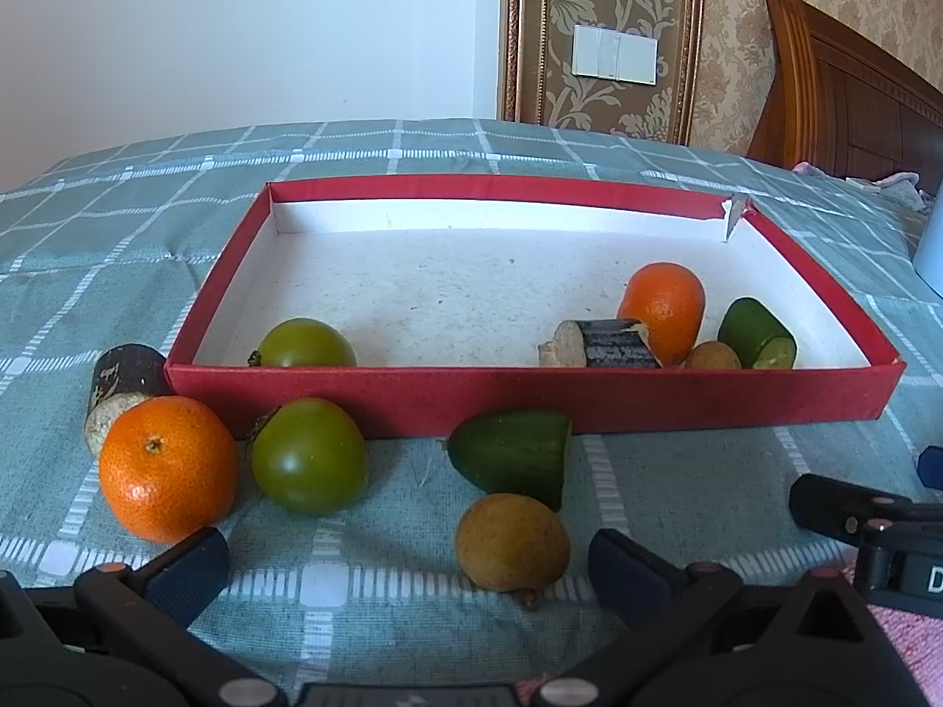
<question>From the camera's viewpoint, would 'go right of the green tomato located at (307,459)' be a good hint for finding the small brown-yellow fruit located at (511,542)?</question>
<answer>yes</answer>
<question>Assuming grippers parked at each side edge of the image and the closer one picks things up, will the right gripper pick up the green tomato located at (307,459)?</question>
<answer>no</answer>
